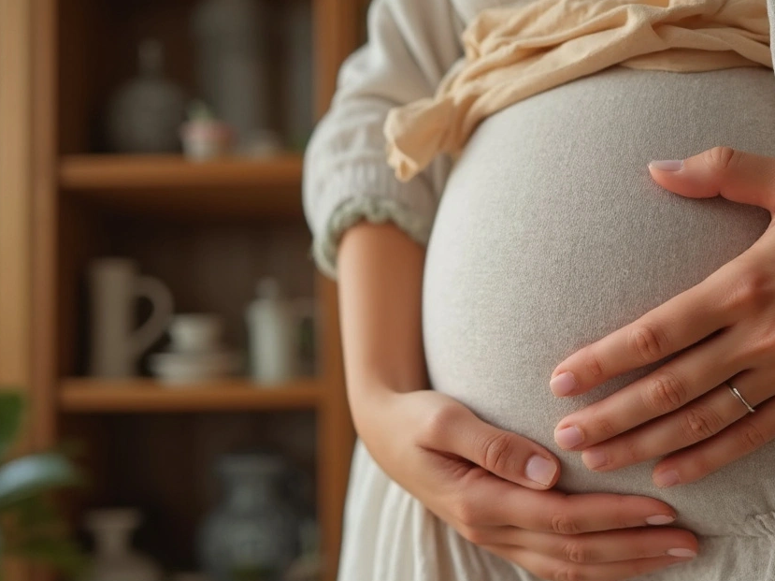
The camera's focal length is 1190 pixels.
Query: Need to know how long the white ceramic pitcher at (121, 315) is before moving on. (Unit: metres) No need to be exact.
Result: 0.2 m
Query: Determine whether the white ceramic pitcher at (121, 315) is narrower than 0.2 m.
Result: Yes
